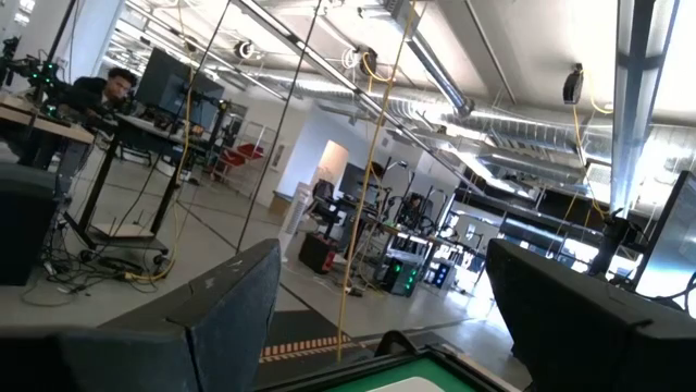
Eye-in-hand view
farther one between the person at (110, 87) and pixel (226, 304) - the person at (110, 87)
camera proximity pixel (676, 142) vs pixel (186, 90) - pixel (186, 90)
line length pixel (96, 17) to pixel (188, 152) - 1.4 m
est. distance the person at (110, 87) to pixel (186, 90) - 0.5 m
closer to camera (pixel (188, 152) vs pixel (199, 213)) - pixel (188, 152)
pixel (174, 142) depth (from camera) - 2.5 m
